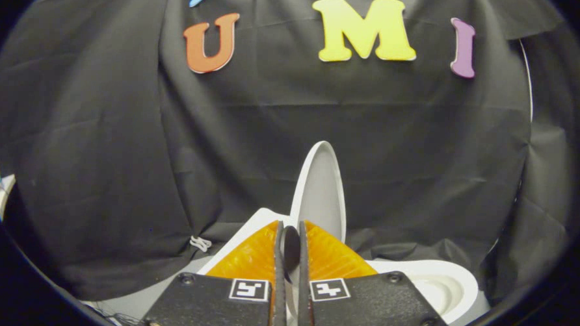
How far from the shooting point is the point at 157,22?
685mm

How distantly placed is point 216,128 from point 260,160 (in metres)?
0.293

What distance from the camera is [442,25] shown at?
1.650 ft

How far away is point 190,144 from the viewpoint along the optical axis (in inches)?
43.23

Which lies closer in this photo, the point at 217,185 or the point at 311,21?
the point at 311,21

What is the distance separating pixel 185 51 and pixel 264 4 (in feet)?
1.626

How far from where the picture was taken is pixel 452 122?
0.699 m

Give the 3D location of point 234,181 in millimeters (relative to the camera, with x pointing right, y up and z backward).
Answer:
(-308, -122, -1138)

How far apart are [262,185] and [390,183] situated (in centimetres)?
64.8

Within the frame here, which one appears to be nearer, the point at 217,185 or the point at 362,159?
the point at 362,159

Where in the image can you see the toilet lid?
(320, 189)

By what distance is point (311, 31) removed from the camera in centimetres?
69.8

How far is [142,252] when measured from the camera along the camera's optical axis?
97.1 centimetres

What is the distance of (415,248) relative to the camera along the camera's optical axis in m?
0.999

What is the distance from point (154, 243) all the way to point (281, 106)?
123.2cm

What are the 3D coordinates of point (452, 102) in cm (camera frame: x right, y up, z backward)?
(70.1, 27.2, -66.3)

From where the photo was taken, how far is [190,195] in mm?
1194

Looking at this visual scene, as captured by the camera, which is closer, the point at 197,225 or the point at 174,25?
the point at 174,25
